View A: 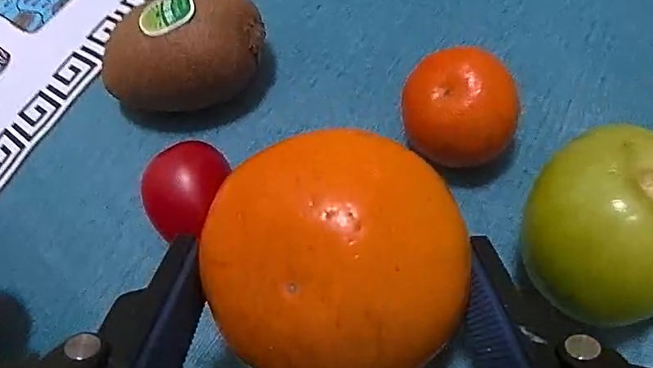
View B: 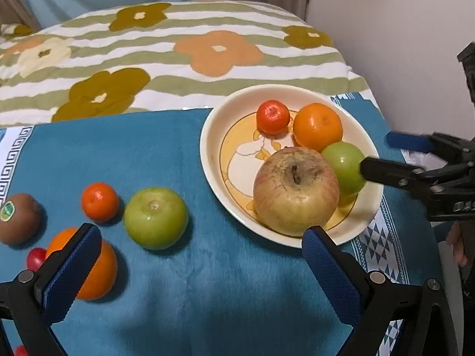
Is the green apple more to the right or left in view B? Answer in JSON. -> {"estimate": "left"}
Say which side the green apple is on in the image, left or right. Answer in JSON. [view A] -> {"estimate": "right"}
